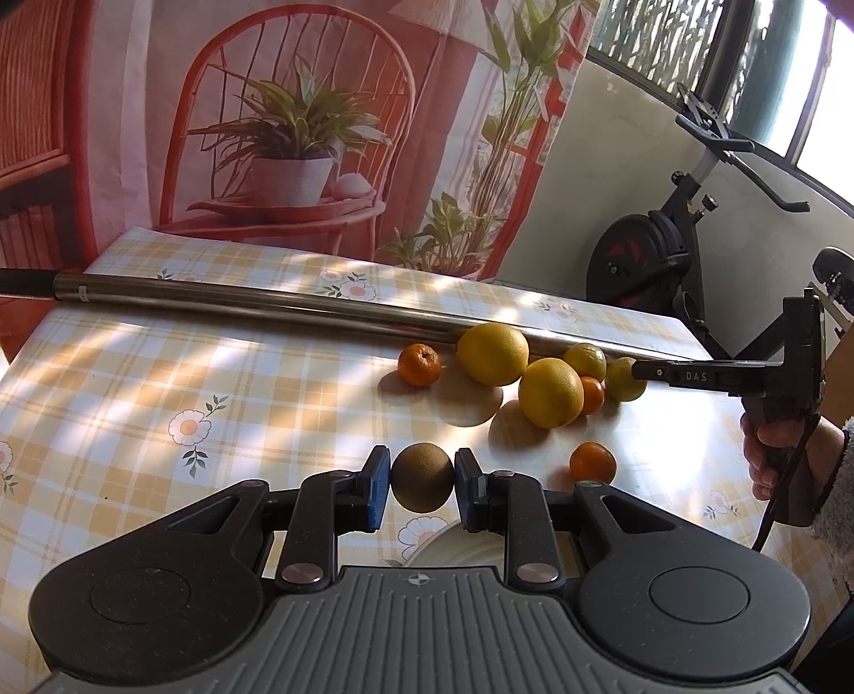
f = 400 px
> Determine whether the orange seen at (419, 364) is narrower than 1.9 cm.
No.
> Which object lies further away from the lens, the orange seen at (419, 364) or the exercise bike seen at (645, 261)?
Comparing the orange seen at (419, 364) with the exercise bike seen at (645, 261), the object at greater depth is the exercise bike.
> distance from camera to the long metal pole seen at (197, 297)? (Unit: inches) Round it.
The long metal pole seen at (197, 297) sits 12 in from the camera.
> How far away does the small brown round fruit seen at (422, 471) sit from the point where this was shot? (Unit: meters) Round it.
Along the camera's viewing axis, the small brown round fruit seen at (422, 471) is 0.14 m out.
